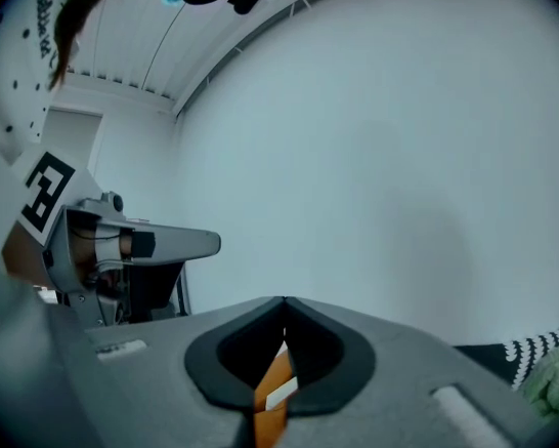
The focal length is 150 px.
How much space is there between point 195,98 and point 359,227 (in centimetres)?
223.9

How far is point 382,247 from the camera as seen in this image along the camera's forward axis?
16.14 inches

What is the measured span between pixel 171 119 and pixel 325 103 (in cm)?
218.5

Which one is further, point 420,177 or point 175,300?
point 175,300

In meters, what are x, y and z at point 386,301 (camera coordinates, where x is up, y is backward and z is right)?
(-0.243, -0.393, 0.328)

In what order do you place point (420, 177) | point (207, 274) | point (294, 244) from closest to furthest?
point (420, 177) < point (294, 244) < point (207, 274)

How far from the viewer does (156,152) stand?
149.9 centimetres

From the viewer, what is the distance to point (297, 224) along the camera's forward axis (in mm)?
597

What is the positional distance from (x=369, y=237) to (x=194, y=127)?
1787 mm

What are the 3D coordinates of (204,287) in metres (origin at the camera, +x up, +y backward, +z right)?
(-0.490, -1.091, -0.581)

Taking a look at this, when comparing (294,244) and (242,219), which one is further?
(242,219)

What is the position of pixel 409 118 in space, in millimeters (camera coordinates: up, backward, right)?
(329, -337, 403)

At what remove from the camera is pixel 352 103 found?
1.467 feet

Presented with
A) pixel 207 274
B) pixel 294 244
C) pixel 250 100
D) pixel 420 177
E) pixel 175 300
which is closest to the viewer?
pixel 420 177

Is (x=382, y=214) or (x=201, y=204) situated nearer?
(x=382, y=214)

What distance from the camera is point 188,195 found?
4.190ft

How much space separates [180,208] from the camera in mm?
1408

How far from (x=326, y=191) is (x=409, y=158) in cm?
28.7

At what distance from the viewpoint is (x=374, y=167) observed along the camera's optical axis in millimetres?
421

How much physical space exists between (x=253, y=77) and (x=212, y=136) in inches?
20.80

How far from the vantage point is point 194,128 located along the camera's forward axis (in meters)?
1.328

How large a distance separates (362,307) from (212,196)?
103.1cm

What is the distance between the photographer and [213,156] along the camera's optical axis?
1.024 metres
